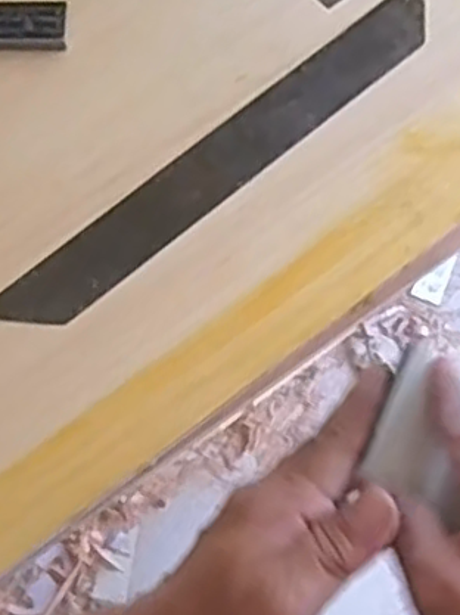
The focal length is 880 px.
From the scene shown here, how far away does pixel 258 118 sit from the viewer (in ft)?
2.310

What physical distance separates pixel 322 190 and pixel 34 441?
28.8 centimetres

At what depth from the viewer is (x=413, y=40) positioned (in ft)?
2.402

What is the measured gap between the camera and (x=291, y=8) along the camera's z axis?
0.737 metres

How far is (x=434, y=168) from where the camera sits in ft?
2.279

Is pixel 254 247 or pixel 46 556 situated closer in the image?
pixel 46 556

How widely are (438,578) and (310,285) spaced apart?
33.1 centimetres

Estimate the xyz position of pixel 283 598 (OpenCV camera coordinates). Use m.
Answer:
(0.020, 0.109, 0.331)

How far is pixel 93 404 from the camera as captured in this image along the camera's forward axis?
62.7cm

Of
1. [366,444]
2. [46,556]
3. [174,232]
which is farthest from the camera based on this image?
[174,232]

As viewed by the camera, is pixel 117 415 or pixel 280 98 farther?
pixel 280 98

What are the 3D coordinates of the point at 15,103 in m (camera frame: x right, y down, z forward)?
(-0.174, -0.165, 0.701)

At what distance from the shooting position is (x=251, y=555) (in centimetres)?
33.6

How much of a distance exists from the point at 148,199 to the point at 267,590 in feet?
1.321

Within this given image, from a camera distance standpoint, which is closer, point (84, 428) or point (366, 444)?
point (366, 444)

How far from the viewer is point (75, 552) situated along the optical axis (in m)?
0.608

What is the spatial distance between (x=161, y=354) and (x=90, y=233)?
111 mm

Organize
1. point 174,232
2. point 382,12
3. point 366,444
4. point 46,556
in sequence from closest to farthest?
point 366,444
point 46,556
point 174,232
point 382,12

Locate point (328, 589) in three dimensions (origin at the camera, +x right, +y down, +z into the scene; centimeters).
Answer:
(3.7, 10.8, 33.8)

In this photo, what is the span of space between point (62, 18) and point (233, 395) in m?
0.346

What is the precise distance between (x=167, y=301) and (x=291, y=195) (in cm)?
12.8

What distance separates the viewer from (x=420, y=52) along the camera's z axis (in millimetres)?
728

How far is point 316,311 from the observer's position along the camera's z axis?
65.1 centimetres
